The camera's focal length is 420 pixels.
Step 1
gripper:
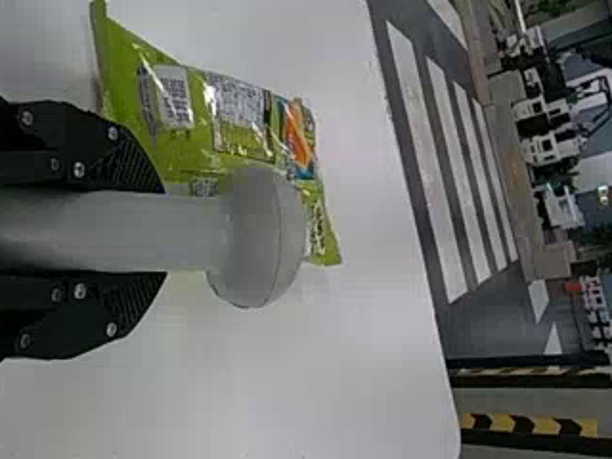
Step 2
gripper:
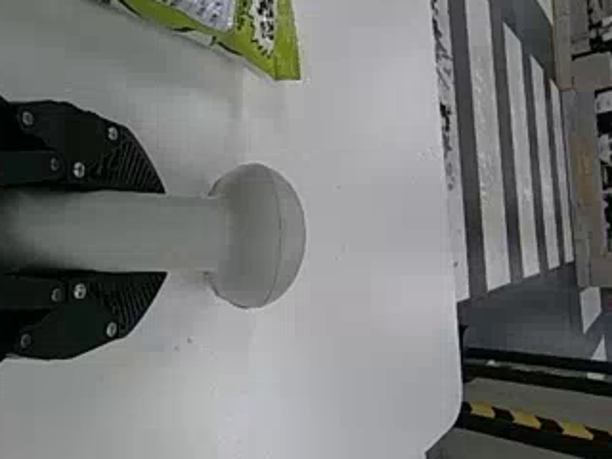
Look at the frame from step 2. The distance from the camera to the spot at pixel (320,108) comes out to one foot.
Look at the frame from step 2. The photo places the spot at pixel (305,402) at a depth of one foot.
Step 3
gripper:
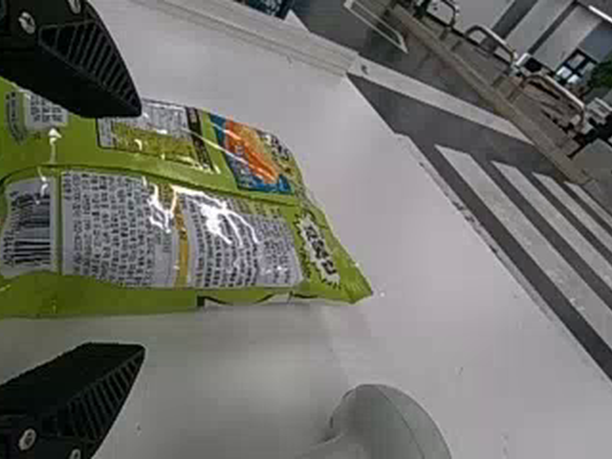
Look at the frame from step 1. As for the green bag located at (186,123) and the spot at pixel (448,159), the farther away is the spot at pixel (448,159).
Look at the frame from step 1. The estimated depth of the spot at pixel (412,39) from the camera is twelve feet.
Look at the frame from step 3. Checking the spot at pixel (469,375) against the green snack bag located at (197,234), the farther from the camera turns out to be the spot at pixel (469,375).
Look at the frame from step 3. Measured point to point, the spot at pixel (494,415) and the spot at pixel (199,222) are one foot apart.
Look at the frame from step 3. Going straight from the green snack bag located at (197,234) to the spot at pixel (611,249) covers sixteen feet.
